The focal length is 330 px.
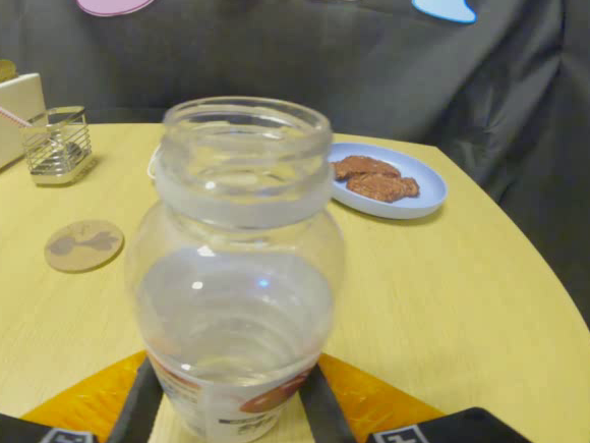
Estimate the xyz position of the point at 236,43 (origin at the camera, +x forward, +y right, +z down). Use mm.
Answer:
(649, -113, -464)

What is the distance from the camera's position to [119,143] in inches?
20.64

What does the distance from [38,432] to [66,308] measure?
8.51 inches

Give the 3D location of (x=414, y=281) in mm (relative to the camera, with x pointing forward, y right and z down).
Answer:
(317, 122, 67)

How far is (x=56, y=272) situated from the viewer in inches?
10.15

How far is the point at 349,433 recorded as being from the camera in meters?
0.081

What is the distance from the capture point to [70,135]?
0.386 metres

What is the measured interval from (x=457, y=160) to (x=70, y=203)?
0.820m

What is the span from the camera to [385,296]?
11.62 inches

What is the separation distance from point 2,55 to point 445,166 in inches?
49.99

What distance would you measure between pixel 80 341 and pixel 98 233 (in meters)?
0.148

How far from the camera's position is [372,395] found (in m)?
0.104

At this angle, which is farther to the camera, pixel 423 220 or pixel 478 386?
pixel 423 220

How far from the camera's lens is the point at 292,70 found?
687mm

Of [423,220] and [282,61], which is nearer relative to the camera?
[423,220]

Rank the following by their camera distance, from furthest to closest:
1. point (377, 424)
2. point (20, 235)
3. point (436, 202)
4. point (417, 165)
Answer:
point (417, 165), point (436, 202), point (20, 235), point (377, 424)

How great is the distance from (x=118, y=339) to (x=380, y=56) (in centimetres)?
76.1

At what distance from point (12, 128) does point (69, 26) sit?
1.425 feet

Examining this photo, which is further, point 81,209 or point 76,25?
point 76,25

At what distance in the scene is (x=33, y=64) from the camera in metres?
0.643

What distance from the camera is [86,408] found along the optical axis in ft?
0.251

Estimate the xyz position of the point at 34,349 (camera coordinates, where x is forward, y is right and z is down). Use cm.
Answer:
(18.3, -19.9, 11.7)

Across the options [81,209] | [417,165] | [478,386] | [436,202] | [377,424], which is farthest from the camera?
[417,165]
